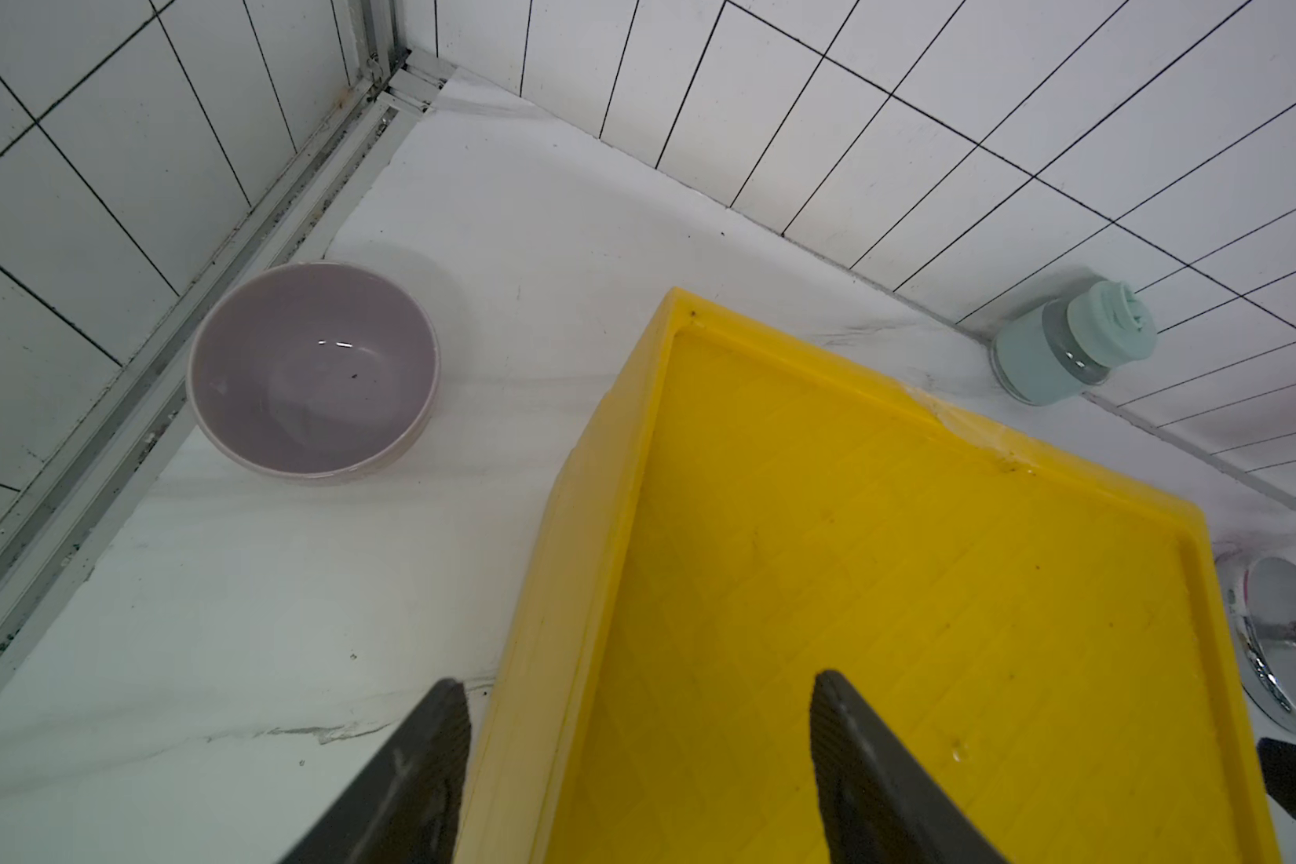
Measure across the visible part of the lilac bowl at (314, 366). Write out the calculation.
Actual size ≈ 11.0 cm
Edges: (304, 477), (322, 262)
Size in the image = √((322 − 304)² + (477 − 262)²) = 216 px
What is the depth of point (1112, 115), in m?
0.356
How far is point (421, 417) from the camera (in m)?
0.276
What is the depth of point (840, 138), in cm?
42.2
